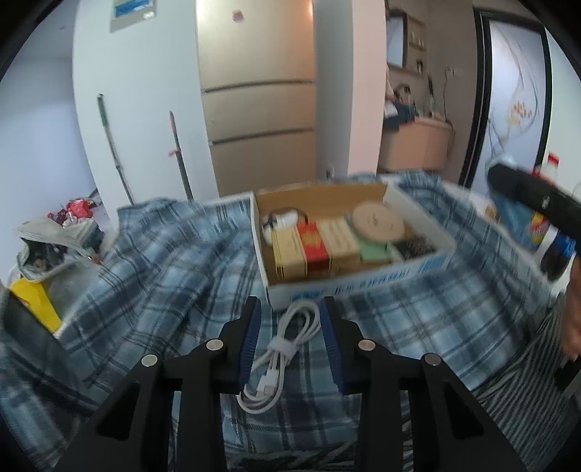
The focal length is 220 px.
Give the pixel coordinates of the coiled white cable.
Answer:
[286,348]

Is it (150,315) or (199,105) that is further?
(199,105)

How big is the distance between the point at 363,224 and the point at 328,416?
0.235 metres

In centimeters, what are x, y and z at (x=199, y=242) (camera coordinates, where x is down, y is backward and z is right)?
(-0.3, -29.8, -12.9)

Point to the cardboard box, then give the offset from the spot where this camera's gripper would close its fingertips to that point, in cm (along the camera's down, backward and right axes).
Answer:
[363, 283], offset (0.5, -8.8, 7.5)

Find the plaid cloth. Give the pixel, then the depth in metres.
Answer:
[152, 275], 0.231 metres

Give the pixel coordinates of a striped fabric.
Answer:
(515, 370)

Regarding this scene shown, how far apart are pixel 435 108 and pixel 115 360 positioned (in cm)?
244.5

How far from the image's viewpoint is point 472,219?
29.1 cm

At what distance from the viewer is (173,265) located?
0.244m

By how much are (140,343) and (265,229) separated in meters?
0.206

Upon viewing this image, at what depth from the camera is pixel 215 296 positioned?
235mm

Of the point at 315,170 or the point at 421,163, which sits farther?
the point at 421,163

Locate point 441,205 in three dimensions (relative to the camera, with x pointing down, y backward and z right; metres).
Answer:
(-0.073, -0.341, 0.279)

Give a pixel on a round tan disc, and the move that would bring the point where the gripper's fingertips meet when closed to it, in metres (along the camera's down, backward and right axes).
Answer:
(377, 221), offset (-0.068, -0.166, 0.123)

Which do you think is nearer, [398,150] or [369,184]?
[369,184]

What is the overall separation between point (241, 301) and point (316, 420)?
0.467 ft

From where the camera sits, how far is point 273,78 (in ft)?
2.570

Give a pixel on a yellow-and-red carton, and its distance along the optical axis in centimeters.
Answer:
[312,247], 22.9 centimeters

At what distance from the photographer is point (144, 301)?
0.671ft

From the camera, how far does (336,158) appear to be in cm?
139.3

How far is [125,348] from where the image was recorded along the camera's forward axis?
15.7 cm

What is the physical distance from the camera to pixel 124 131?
3.371 feet
